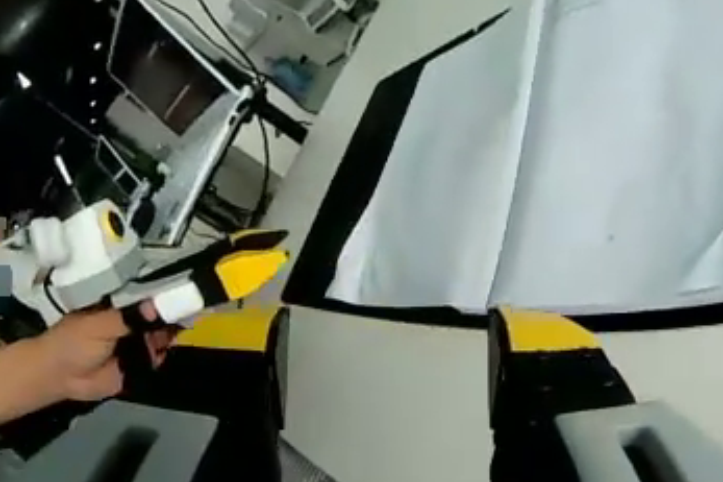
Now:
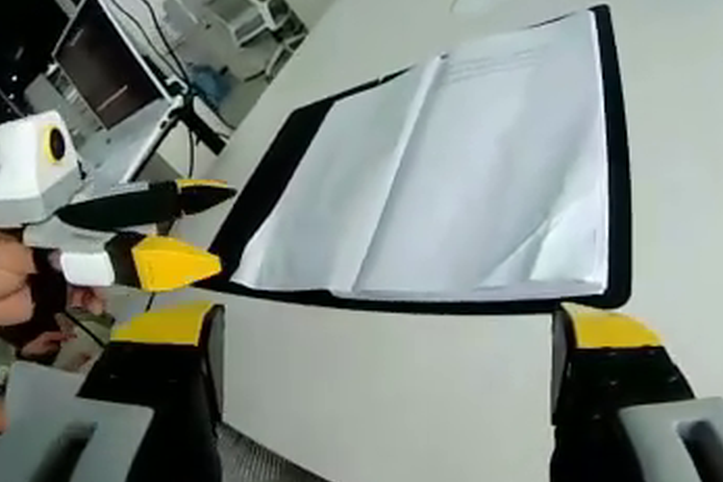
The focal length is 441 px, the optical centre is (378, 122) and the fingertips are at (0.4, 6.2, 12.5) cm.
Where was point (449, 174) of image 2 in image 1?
[597, 129]
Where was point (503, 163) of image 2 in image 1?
[671, 106]
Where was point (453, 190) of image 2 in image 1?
[609, 152]
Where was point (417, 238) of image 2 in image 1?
[572, 225]
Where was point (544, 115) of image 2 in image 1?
[709, 33]
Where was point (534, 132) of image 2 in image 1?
[702, 57]
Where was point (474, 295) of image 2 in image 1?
[670, 301]
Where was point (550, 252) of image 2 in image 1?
out of view
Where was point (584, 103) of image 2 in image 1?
out of view
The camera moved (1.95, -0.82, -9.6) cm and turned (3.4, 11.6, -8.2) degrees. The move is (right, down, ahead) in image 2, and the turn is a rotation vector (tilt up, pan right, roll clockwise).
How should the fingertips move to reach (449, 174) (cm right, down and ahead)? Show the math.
In image 1: (597, 129)
Lens distortion: too large to triangulate
Depth by eye ≈ 35.1 cm
Right of the camera = (x − centre x) × depth / focal length = (449 − 378) × 35.1 / 441 = 5.7 cm
Down from the camera = (y − centre y) × depth / focal length = (174 − 122) × 35.1 / 441 = 4.1 cm
From the fingertips = (right, down, depth) − fingertips = (5.7, 4.1, 35.1) − (0.4, 6.2, 12.5) = (5.3, -2.1, 22.6) cm
Would the fingertips close on that exact spot? no
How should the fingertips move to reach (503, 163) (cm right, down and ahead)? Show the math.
In image 1: (671, 106)
Lens distortion: too large to triangulate
Depth by eye ≈ 32.5 cm
Right of the camera ≈ 9.5 cm
Down from the camera ≈ 3.2 cm
From the fingertips = (right, down, depth) − fingertips = (9.5, 3.2, 32.5) − (0.4, 6.2, 12.5) = (9.1, -3.0, 20.0) cm
Would the fingertips close on that exact spot? no
